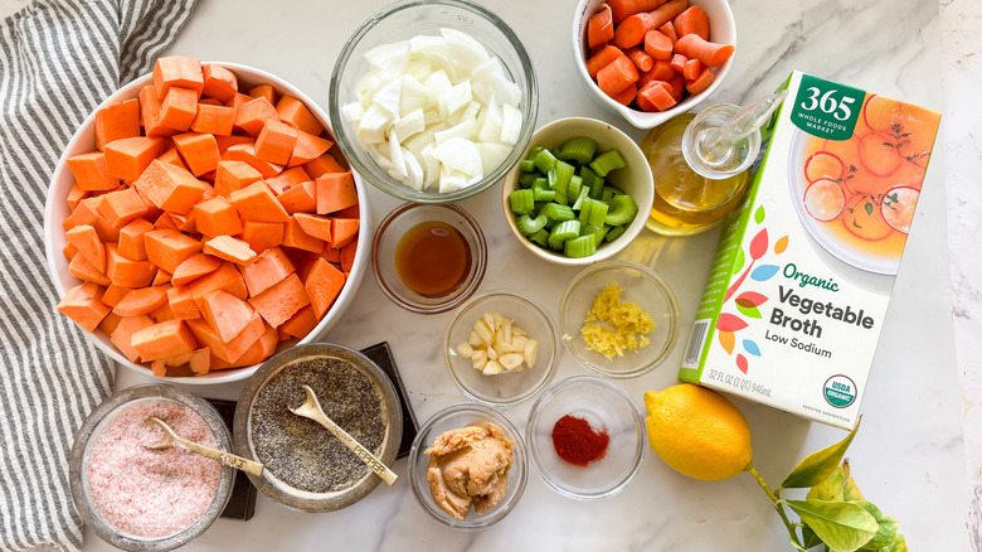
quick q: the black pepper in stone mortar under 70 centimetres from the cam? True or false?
True
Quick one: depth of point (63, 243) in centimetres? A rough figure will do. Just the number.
46
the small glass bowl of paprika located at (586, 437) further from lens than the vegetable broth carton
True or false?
True
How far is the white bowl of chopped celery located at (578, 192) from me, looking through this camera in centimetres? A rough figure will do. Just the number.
49
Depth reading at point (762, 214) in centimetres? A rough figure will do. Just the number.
45
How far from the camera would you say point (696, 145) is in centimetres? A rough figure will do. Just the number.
48
